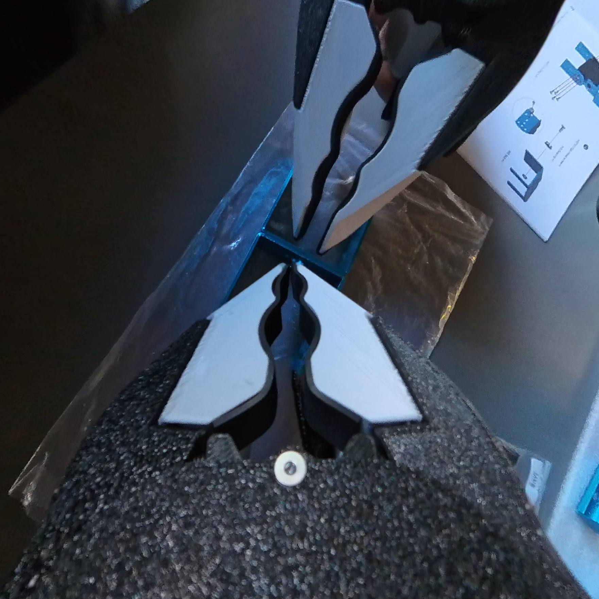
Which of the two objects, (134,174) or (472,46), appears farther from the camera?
(134,174)

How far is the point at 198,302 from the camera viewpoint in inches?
6.41

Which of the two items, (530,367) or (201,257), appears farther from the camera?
(530,367)

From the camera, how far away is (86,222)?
152 mm

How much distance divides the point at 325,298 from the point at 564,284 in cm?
24.5

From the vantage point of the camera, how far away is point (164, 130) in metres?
0.166

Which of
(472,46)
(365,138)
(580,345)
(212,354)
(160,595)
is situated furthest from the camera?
(580,345)

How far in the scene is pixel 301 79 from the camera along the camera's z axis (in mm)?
122

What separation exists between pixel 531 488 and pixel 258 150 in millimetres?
304

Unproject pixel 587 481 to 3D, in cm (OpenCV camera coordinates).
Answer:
(21.6, 13.6, 21.6)

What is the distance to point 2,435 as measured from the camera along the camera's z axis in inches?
5.32

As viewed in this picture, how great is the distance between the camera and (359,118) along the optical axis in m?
0.198

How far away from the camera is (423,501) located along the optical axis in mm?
48

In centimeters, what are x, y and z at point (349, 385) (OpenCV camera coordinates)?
(1.3, 2.2, 7.3)

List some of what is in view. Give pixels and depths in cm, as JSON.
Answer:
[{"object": "white instruction sheet", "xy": [546, 133], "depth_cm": 23.9}]

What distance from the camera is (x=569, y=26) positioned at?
0.247m

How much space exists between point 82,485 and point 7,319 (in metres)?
0.143

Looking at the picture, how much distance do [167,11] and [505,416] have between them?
0.364 m
